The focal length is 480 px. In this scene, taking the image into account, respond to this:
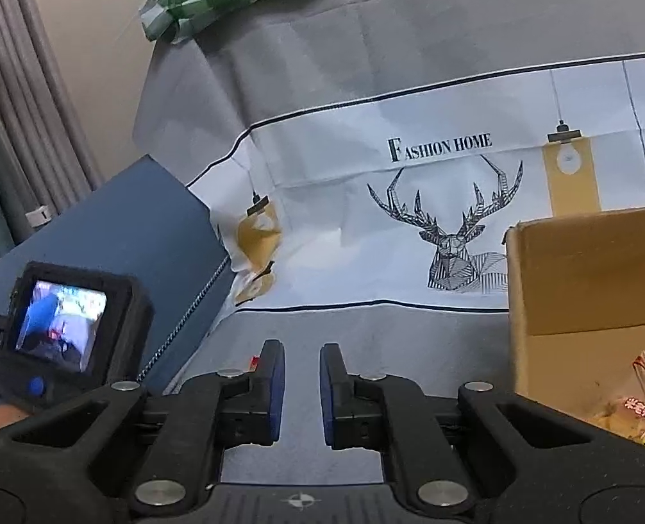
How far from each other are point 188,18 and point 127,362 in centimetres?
49.3

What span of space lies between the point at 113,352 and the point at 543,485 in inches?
8.60

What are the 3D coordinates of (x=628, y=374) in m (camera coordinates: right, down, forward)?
(0.220, 0.082, 0.287)

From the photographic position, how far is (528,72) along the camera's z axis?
498 mm

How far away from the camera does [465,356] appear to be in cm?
39.2

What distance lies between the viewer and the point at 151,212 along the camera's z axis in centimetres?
50.4

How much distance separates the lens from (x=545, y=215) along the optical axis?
1.704ft

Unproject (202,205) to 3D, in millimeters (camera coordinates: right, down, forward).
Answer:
(-141, -66, 552)

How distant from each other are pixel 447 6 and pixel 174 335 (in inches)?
19.31

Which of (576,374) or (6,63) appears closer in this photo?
(576,374)

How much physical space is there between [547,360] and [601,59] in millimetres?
377

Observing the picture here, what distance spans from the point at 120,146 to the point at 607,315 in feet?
3.13

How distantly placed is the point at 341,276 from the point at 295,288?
54mm

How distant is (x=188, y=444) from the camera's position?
0.07 m

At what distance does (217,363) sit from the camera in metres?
0.47

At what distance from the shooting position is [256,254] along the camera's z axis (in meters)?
0.62

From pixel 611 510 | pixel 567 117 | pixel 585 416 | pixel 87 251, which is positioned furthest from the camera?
pixel 567 117

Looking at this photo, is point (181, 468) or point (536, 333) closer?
point (181, 468)

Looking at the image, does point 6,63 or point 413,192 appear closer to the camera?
point 413,192

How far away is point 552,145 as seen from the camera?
20.00 inches

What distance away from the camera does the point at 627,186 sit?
47.4 centimetres

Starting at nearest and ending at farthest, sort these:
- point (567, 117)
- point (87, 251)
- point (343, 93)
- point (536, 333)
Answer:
point (536, 333) → point (87, 251) → point (567, 117) → point (343, 93)

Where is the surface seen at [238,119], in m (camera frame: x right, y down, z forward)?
(-0.106, -0.180, 0.582)
